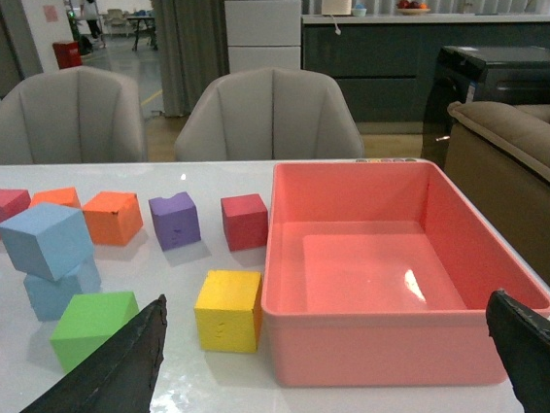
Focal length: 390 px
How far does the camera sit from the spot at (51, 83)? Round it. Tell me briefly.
108 centimeters from the camera.
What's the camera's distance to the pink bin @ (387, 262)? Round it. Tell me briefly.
Roughly 54 centimeters.
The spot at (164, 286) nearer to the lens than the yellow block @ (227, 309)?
No
